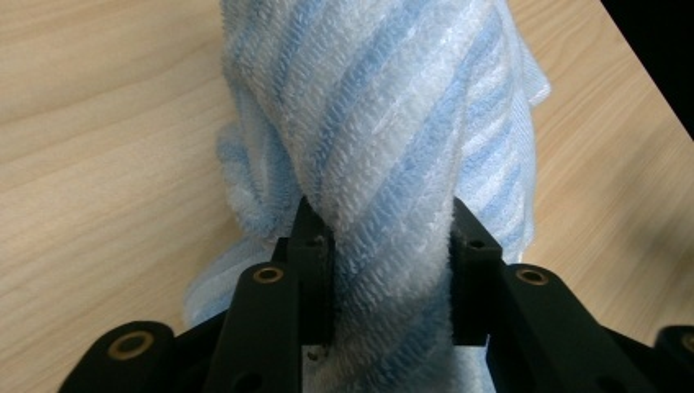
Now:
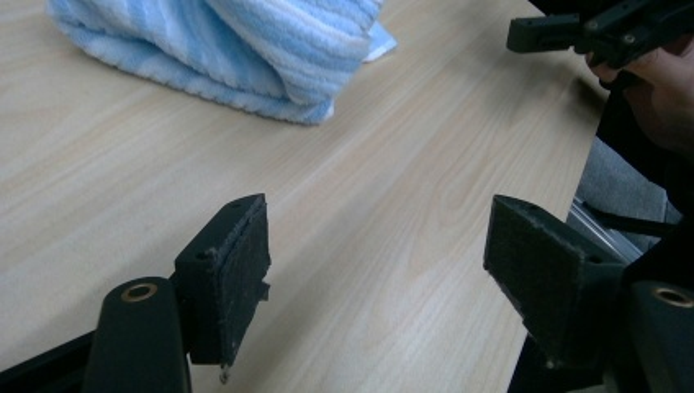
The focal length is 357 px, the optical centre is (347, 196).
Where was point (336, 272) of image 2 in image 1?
out of view
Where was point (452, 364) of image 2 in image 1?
out of view
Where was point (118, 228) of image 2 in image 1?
out of view
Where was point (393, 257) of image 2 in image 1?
out of view
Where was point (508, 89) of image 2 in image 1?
[646, 302]
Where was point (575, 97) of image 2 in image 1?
out of view
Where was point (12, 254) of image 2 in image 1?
out of view
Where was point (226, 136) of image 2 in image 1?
out of view
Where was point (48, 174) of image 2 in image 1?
out of view
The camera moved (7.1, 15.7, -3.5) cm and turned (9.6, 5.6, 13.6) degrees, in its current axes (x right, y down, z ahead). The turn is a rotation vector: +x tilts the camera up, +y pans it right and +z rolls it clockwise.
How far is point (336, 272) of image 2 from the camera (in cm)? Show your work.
Same point in image 1: out of view, so can't triangulate
Depth by eye ~ 16.8 cm
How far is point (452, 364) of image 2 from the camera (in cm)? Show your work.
Same point in image 1: out of view, so can't triangulate
Depth by eye ~ 16.8 cm
